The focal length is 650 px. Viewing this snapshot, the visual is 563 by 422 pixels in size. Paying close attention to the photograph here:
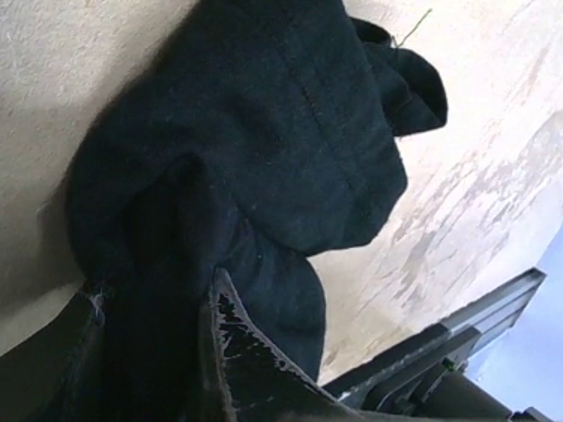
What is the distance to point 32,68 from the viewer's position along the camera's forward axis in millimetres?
109

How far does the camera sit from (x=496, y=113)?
32.9 cm

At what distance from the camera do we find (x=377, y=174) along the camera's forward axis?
7.36 inches

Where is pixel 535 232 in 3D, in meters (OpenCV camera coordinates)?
(0.222, 0.017, 0.605)

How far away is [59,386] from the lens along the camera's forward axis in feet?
0.267

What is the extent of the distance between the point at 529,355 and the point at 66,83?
0.751m

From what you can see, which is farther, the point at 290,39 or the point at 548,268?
the point at 548,268

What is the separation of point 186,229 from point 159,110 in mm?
25

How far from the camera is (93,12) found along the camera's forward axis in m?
0.113

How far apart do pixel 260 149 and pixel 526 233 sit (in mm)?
478

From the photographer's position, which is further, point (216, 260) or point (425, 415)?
point (216, 260)

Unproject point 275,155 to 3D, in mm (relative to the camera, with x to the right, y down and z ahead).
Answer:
(-2, -13, 153)

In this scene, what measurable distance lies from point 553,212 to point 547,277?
14.9 cm

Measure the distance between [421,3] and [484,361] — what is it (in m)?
0.639

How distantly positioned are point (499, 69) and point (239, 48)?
197mm

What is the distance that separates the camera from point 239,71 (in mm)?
135

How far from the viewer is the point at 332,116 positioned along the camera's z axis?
0.157m

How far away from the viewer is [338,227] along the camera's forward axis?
18.9 centimetres

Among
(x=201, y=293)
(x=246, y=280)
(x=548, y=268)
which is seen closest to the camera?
(x=201, y=293)

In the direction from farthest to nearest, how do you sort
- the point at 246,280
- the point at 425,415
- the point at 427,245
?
the point at 427,245, the point at 246,280, the point at 425,415

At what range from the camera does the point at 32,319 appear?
147mm

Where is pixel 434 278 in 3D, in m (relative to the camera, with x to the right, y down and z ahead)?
(0.093, 0.041, 0.419)

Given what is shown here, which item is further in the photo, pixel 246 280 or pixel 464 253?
pixel 464 253
